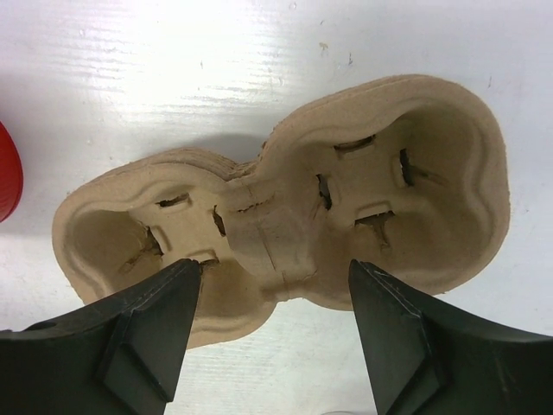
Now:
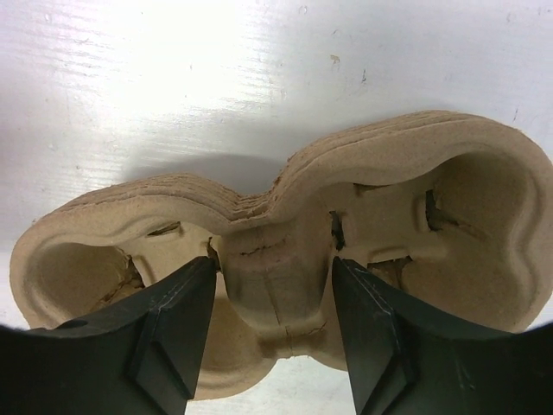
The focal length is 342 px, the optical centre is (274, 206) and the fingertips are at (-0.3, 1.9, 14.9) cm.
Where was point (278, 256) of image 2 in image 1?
[268, 209]
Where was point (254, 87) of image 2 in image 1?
[256, 77]
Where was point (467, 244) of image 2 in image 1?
[436, 192]
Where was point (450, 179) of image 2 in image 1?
[417, 137]
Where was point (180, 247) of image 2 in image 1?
[190, 216]
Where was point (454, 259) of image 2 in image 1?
[428, 209]
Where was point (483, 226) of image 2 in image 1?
[445, 173]
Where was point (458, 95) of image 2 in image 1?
[435, 68]
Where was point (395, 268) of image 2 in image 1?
[379, 222]
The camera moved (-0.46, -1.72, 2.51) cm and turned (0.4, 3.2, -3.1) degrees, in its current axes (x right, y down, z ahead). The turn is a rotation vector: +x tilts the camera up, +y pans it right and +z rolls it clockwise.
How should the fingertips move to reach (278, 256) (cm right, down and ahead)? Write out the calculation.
Match in image 1: (268, 209)
Lens distortion: small
With the camera's turn undone = (268, 209) rotated by (-0.4, -3.2, 3.1) degrees = (249, 211)
Shift in y = 211 - 256 = -45 px
Pixels from centre = 211 - 206 = 5 px
Depth = (focal length * move down - pixels from centre * move ahead) / shift = (342 * (-1.72) - 5 * 2.51) / (-45) = (-588.24 - 12.55) / (-45) = -600.79 / (-45) = 13.4 cm
Right of the camera = (x - centre x) * depth / focal length = (278 - 274) * 13.4 / 342 = 0.2 cm
Down from the camera = (y - centre y) * depth / focal length = (256 - 206) * 13.4 / 342 = 2.0 cm
Offset = (right, down, depth) - fingertips = (0.2, 2.0, 13.4) - (-0.3, 1.9, 14.9) = (0.5, 0.1, -1.5) cm
Is that point where the fingertips would close? maybe
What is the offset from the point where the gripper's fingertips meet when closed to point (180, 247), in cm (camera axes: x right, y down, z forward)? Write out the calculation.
Match in image 1: (190, 216)
Lens distortion: small
With the camera's turn undone = (190, 216) rotated by (-0.4, -3.2, 3.1) degrees = (169, 213)
Shift in y = 213 - 247 = -34 px
Pixels from centre = 213 - 206 = 7 px
Depth = (focal length * move down - pixels from centre * move ahead) / shift = (342 * (-1.72) - 7 * 2.51) / (-34) = (-588.24 - 17.57) / (-34) = -605.81 / (-34) = 17.8 cm
Right of the camera = (x - centre x) * depth / focal length = (180 - 274) * 17.8 / 342 = -4.9 cm
Down from the camera = (y - centre y) * depth / focal length = (247 - 206) * 17.8 / 342 = 2.1 cm
Offset = (right, down, depth) - fingertips = (-4.9, 2.1, 17.8) - (-0.3, 1.9, 14.9) = (-4.6, 0.2, 2.9) cm
Is that point where the fingertips would close? no
